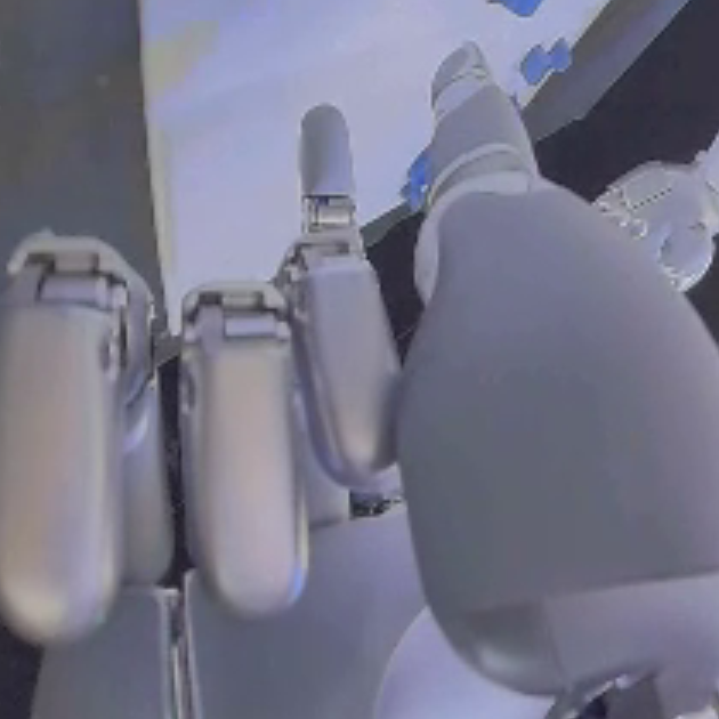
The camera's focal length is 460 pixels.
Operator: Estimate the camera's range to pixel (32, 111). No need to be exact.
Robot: Looking through the camera, pixel (32, 111) is about 12 centimeters away.
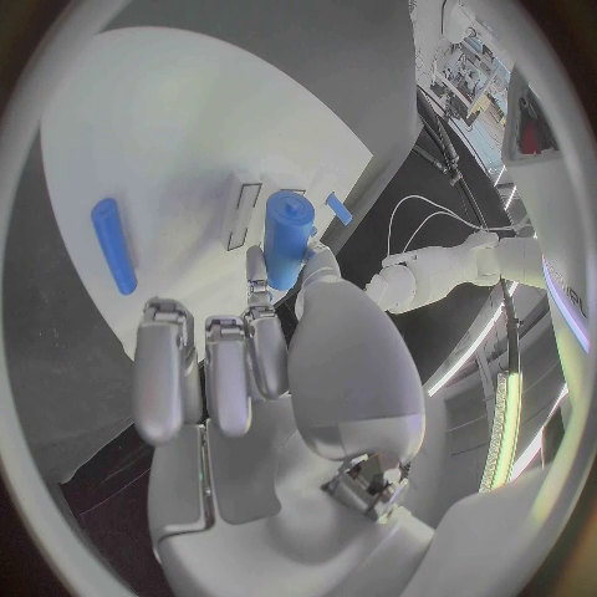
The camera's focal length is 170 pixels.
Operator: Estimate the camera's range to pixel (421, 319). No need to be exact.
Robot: Looking through the camera, pixel (421, 319) is about 84 centimeters away.
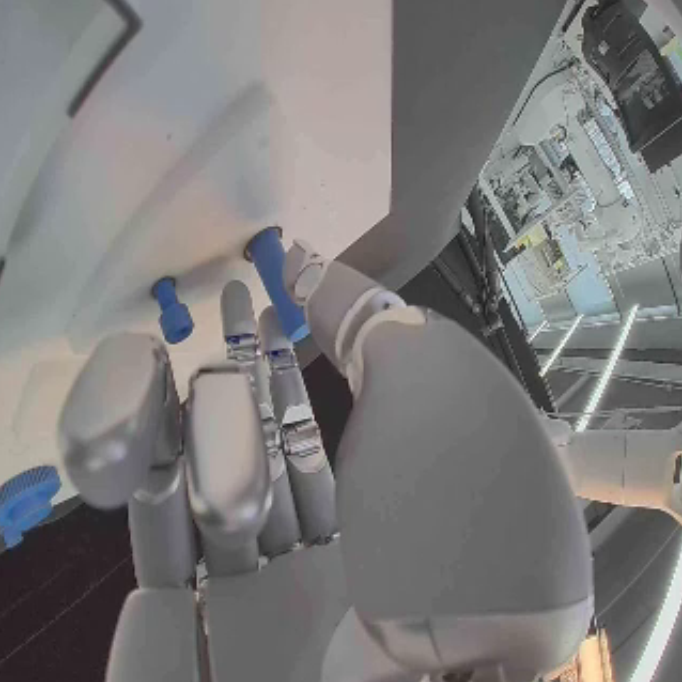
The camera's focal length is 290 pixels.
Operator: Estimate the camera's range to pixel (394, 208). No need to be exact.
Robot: Looking through the camera, pixel (394, 208) is about 24 centimeters away.
